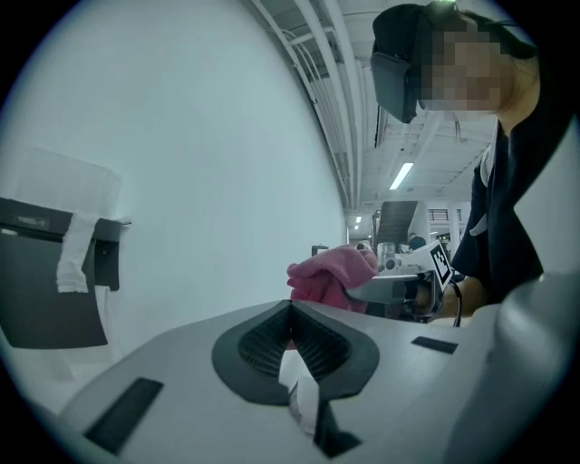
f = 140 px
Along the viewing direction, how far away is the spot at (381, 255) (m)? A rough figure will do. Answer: approximately 4.2 m
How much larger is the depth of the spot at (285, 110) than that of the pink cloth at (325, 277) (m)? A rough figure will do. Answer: approximately 0.5 m
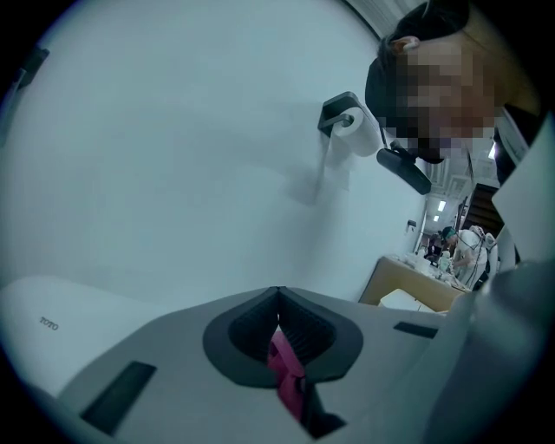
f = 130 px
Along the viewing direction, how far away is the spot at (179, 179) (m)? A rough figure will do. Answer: approximately 0.2 m
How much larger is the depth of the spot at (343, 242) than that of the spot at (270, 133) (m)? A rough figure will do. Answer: approximately 0.2 m
